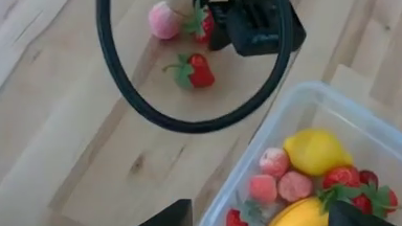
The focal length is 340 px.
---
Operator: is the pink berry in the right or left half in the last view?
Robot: right
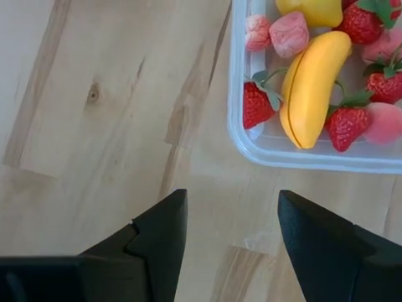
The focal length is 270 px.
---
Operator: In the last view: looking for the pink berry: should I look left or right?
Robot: right
